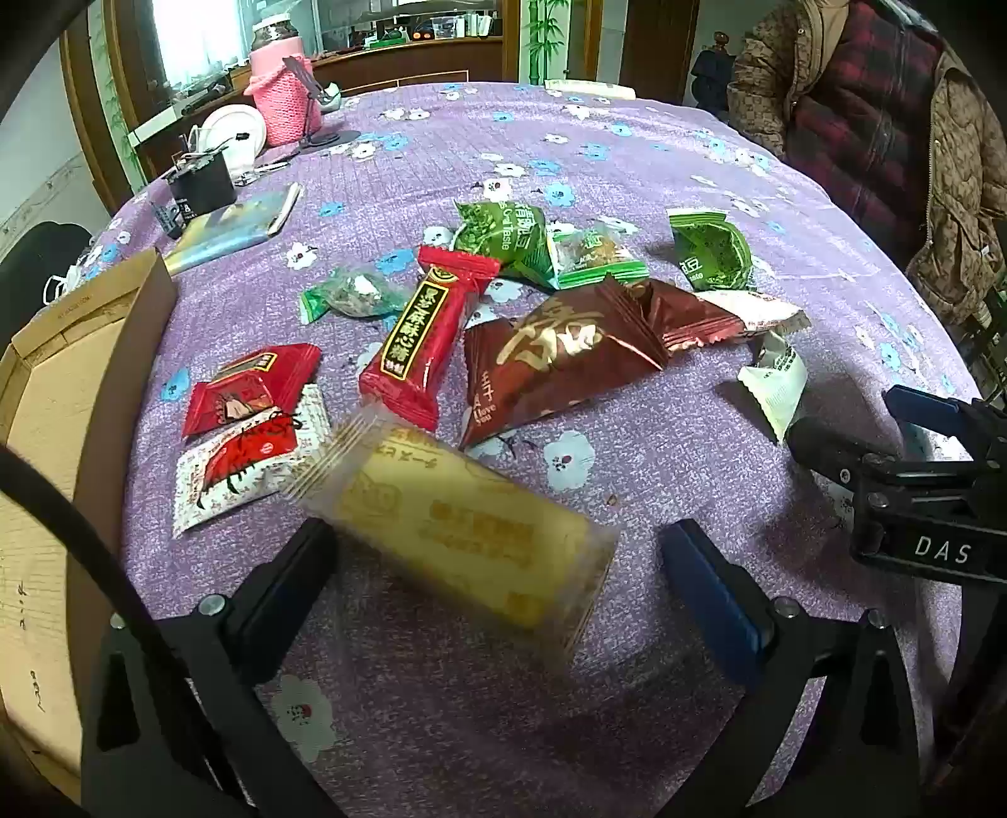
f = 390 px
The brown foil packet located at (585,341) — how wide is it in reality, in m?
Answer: It's about 0.030 meters across.
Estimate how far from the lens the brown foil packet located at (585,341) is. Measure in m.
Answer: Approximately 0.102 meters.
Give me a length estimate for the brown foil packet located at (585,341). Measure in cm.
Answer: 5.6 centimeters or so.
